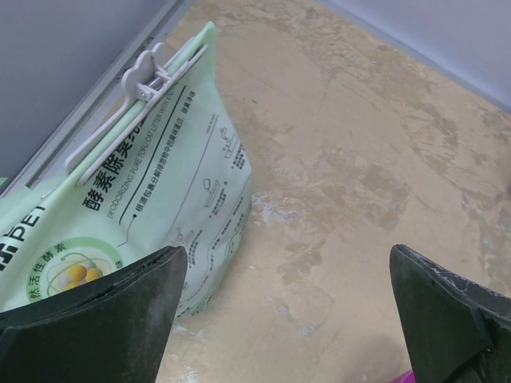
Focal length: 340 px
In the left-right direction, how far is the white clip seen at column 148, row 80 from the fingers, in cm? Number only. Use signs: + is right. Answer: -9
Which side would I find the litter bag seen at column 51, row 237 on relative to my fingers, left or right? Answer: left
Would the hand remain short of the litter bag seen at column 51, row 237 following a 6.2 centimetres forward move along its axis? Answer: Nope.
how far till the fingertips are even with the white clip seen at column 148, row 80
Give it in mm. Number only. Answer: 118
